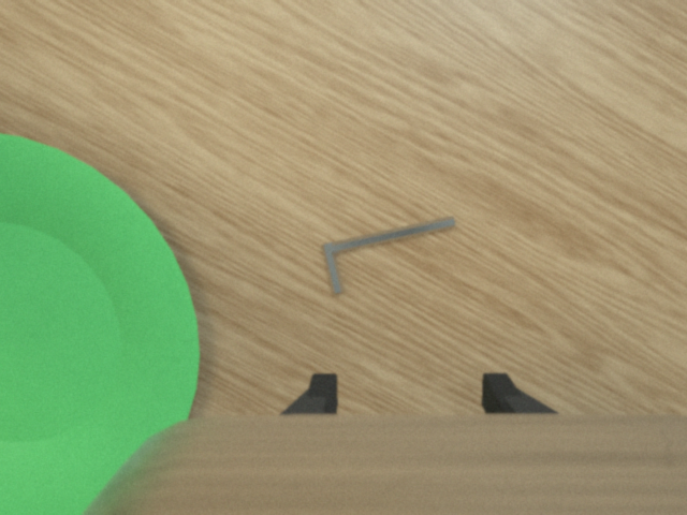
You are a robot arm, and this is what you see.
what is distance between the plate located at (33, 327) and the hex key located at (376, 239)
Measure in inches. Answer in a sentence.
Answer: The estimated distance from the hex key located at (376, 239) to the plate located at (33, 327) is 7.9 inches.
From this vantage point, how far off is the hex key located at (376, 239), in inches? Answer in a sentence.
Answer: From the lens, the hex key located at (376, 239) is about 11.5 inches away.
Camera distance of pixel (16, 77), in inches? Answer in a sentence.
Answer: From the lens, pixel (16, 77) is about 11.6 inches away.
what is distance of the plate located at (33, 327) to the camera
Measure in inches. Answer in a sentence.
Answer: From the lens, the plate located at (33, 327) is about 12.3 inches away.
